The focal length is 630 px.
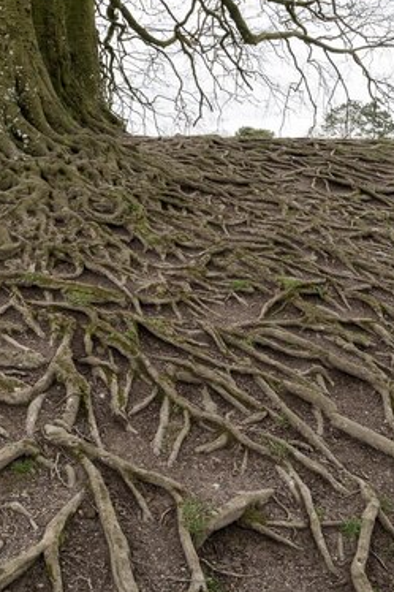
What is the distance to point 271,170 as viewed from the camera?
7.20 metres

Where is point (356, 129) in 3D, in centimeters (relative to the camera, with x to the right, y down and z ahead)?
(610, -638, 2344)

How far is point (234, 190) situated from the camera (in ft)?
20.8

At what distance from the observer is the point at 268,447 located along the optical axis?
3.20 metres

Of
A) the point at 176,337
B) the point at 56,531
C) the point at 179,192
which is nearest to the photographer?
the point at 56,531

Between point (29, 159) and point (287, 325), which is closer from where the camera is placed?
point (287, 325)

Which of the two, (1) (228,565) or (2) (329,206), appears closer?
(1) (228,565)

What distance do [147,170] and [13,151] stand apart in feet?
4.33

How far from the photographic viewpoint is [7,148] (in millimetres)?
5223

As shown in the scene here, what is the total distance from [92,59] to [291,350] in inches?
207

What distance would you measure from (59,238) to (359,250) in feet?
8.44

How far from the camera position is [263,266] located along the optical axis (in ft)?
15.8

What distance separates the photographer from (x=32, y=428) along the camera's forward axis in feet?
9.94

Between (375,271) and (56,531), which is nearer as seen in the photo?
(56,531)

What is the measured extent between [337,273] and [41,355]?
98.3 inches

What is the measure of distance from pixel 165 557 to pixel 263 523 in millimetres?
471

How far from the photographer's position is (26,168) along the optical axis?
16.8 feet

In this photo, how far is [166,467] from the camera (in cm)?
301

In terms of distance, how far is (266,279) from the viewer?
470cm

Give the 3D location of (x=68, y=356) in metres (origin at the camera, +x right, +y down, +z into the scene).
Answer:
(-0.68, 0.32, 3.46)

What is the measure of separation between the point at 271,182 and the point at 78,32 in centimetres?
316

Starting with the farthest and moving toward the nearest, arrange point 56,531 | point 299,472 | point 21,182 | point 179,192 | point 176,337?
point 179,192, point 21,182, point 176,337, point 299,472, point 56,531

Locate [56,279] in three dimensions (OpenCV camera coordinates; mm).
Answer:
(-889, -112, 4082)
